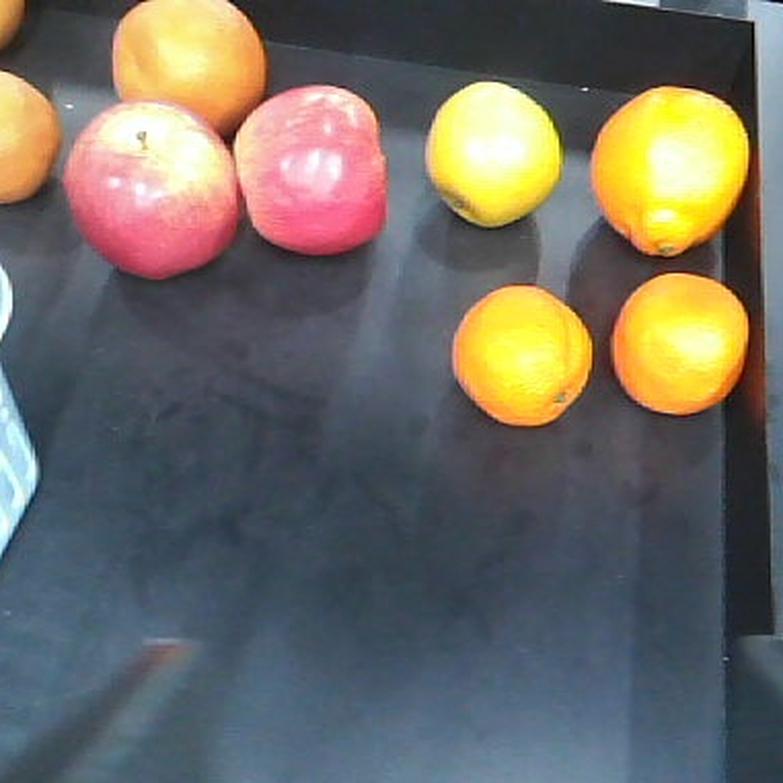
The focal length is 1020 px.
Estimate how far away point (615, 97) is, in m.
0.735
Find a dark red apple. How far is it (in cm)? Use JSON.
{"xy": [309, 153], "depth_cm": 56.3}
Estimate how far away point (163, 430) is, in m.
0.558
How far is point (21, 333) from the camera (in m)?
0.584
